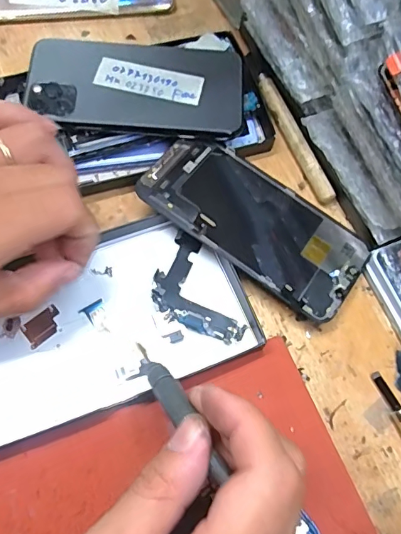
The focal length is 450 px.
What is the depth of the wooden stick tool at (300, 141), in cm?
31.5
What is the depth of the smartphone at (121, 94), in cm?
30.0
